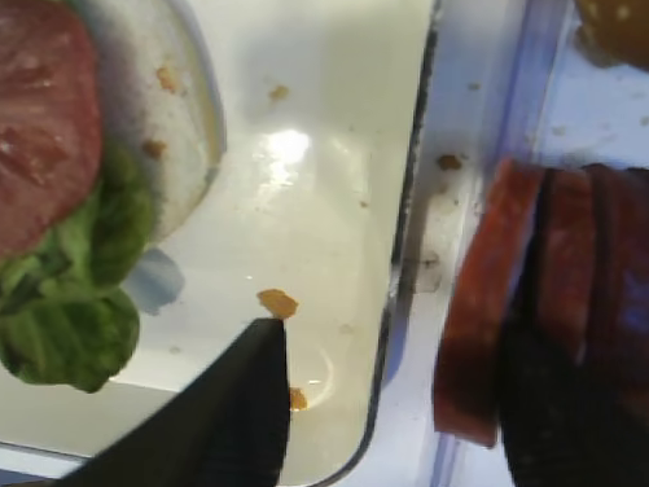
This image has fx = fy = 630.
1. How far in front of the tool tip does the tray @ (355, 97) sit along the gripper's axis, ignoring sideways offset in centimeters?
Approx. 6.0 cm
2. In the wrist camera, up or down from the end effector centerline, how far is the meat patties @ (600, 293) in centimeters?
Up by 0.6 cm
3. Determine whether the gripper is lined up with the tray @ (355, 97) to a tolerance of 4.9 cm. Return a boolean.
True
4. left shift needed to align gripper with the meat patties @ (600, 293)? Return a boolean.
False
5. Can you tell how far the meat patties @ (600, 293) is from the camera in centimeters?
Approx. 12.2 cm
